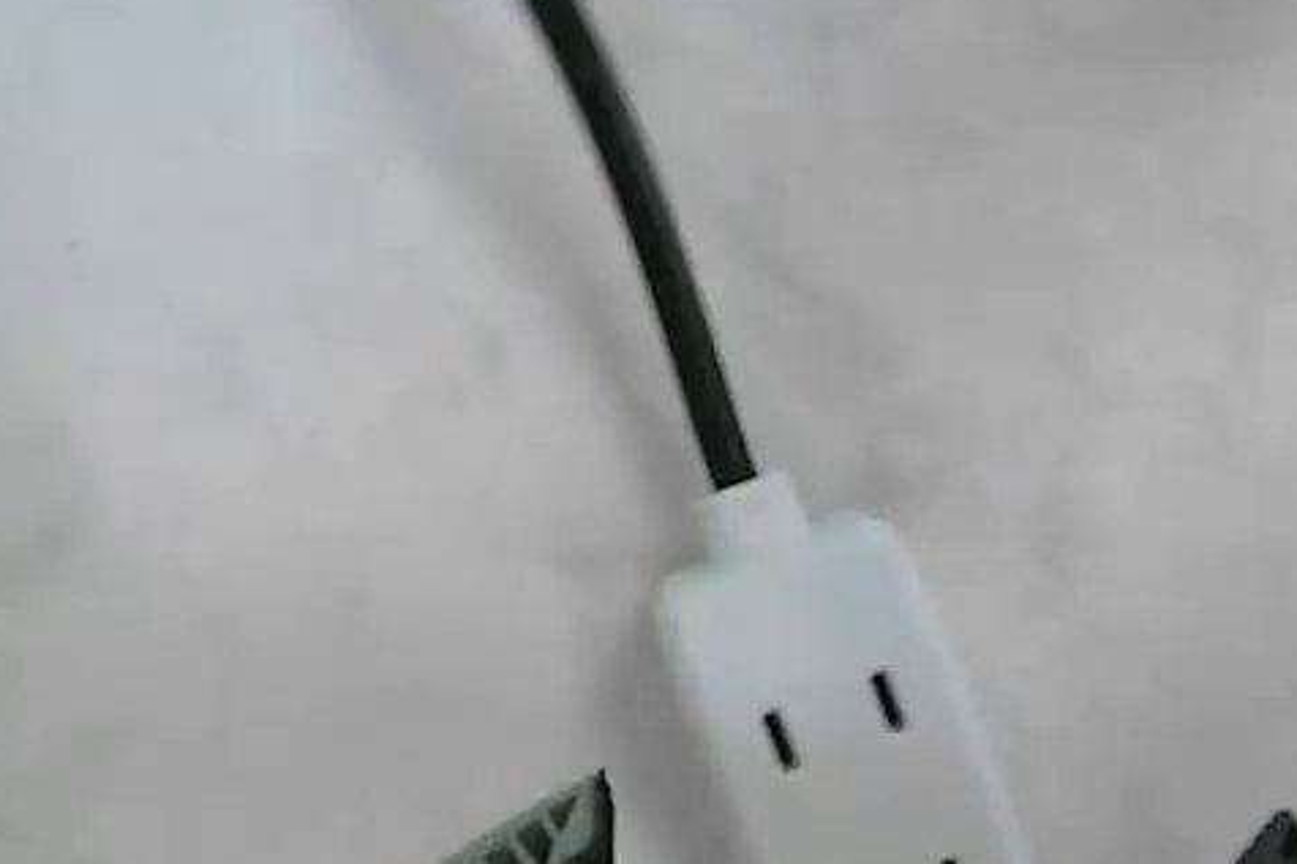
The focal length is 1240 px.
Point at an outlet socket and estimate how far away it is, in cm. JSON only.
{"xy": [846, 759], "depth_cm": 13.5}
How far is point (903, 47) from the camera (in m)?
0.123
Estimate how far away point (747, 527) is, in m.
0.129
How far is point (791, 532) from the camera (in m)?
0.130
